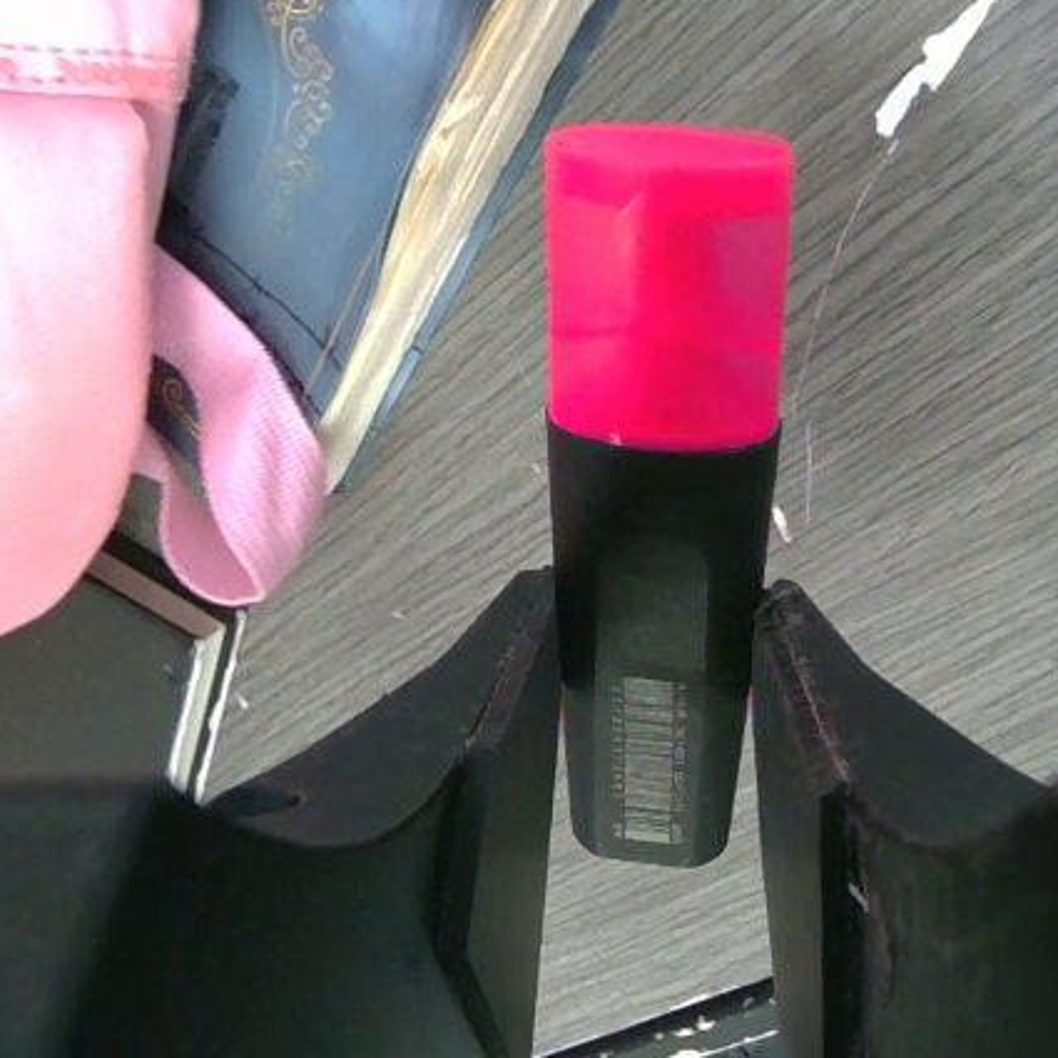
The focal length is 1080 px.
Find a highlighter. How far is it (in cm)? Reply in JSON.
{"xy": [663, 197], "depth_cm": 10.3}
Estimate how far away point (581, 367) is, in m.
0.115
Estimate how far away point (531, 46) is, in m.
0.172
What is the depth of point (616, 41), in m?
0.197
